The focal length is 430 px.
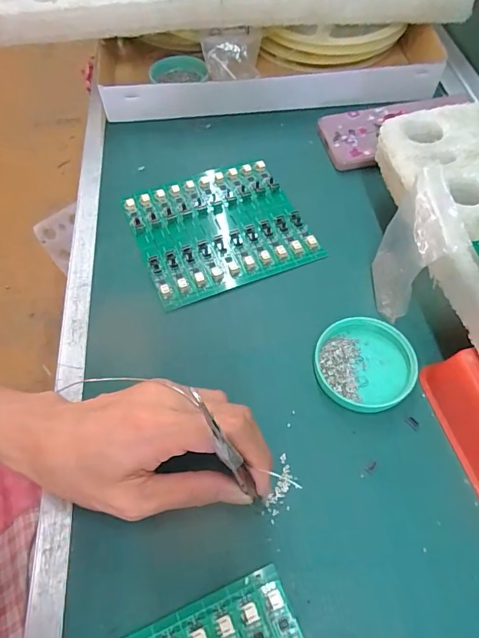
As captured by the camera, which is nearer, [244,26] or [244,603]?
[244,603]

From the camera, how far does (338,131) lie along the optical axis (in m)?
0.42

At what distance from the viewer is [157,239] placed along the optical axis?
0.37 metres

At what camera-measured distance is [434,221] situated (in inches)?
10.45

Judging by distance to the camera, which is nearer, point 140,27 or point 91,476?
point 91,476

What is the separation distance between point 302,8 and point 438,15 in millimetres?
148

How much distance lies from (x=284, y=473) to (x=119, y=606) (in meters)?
0.11

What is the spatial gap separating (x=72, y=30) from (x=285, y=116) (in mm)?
236

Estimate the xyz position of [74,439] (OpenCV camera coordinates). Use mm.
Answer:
(-83, 61, 218)

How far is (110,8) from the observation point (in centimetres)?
44.5

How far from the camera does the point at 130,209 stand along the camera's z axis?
38.7cm

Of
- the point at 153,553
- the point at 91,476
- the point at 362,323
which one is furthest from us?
the point at 362,323

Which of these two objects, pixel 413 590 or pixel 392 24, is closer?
pixel 413 590

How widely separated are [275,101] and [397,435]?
35.3 centimetres

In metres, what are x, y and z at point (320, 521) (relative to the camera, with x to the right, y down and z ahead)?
(0.047, 0.118, 0.250)

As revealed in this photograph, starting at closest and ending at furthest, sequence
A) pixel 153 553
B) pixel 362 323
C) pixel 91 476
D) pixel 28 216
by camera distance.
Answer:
1. pixel 91 476
2. pixel 153 553
3. pixel 362 323
4. pixel 28 216

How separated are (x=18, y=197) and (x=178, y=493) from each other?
5.346ft

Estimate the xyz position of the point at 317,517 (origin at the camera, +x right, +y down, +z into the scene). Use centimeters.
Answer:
(4.5, 11.6, 25.1)

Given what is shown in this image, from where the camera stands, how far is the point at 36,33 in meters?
0.46

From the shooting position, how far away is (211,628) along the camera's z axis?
22.1 cm

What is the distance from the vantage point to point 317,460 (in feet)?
0.88

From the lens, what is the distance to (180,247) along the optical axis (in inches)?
14.13

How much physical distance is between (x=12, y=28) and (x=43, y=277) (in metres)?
0.99
